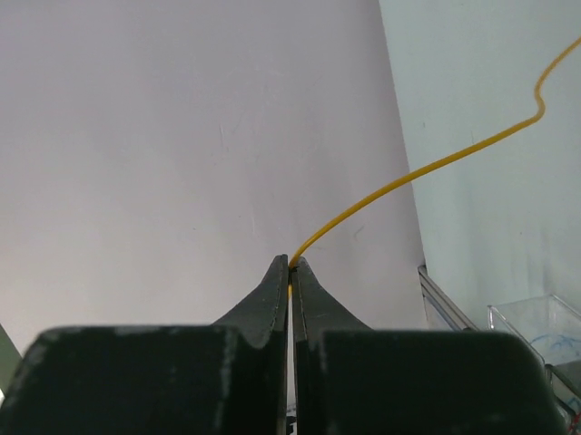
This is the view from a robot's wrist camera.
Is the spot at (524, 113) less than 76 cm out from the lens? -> yes
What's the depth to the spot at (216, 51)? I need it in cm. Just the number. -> 63.6
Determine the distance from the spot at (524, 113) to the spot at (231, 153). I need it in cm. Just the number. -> 50.1
